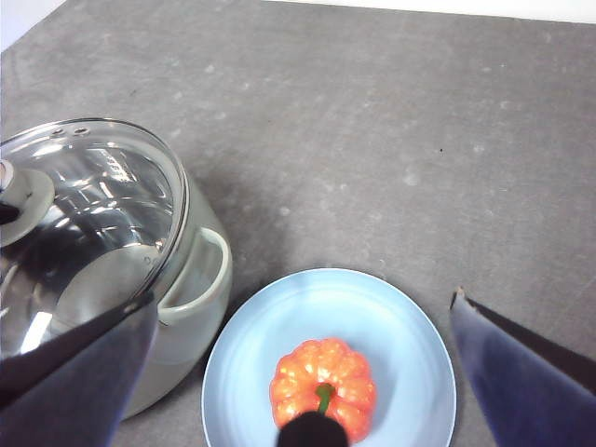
Tell which is farther away: the plate @ [400, 325] or the dark grey table @ [391, 121]. Tell me briefly.
The dark grey table is the farther one.
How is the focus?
The table and objects are fairly sharp, while the gripper parts near the camera are blurry.
i need the depth for the pumpkin @ [322, 372]
Give it in mm. Tell me briefly.
Somewhere near 305 mm.
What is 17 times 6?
17 times 6 is 102.
closer to camera: the spot at pixel [188, 113] or the spot at pixel [259, 417]? Tell me briefly.
The spot at pixel [259, 417] is closer.
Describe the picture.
A gripper is over a grey table with a small orange-red pumpkin on a light blue plate, next to a pot with a glass lid.
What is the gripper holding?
Nothing visible
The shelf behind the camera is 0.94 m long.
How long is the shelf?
The shelf is 0.94 m long.
